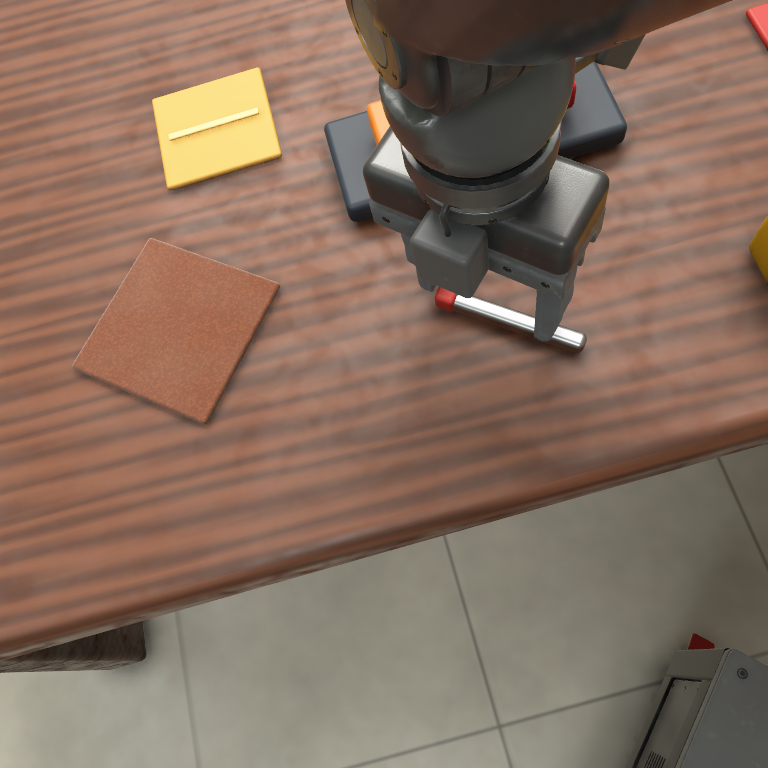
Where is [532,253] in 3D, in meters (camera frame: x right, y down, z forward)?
(0.069, -0.060, 0.336)

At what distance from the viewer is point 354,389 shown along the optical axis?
470 millimetres

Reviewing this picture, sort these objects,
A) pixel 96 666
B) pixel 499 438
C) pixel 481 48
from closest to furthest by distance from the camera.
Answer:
pixel 481 48
pixel 499 438
pixel 96 666

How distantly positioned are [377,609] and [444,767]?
9.42 inches

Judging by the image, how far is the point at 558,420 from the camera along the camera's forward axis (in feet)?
1.463

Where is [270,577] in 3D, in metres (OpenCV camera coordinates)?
(-0.070, 0.119, 0.448)

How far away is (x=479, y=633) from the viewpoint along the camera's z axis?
1.103 meters

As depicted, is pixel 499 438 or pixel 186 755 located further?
pixel 186 755

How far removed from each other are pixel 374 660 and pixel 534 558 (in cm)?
29.1

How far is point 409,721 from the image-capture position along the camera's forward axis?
107.3 cm

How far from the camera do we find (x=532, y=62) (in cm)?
19.3

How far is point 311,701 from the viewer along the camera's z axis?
43.31 inches

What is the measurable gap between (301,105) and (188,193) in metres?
0.111

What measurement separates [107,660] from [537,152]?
0.993 m

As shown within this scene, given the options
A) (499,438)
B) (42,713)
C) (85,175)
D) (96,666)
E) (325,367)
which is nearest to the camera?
(499,438)

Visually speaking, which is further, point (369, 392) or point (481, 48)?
point (369, 392)

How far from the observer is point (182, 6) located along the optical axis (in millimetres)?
614

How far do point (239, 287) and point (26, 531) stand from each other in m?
0.210

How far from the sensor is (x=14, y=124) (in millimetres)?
591

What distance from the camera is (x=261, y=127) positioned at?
55.0cm

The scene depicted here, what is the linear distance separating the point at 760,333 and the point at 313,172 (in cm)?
32.2

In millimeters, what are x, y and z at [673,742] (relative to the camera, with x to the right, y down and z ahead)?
(330, 409, 829)

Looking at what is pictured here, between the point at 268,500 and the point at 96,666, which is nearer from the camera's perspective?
the point at 268,500
